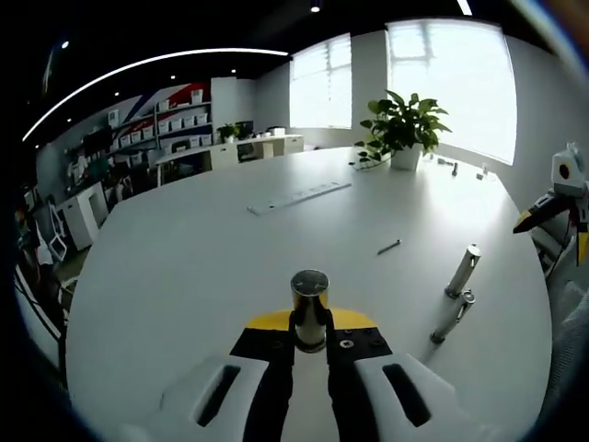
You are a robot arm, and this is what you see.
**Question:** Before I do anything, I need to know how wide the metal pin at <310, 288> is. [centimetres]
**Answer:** 1.7 cm

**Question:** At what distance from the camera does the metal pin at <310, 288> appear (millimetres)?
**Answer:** 97 mm

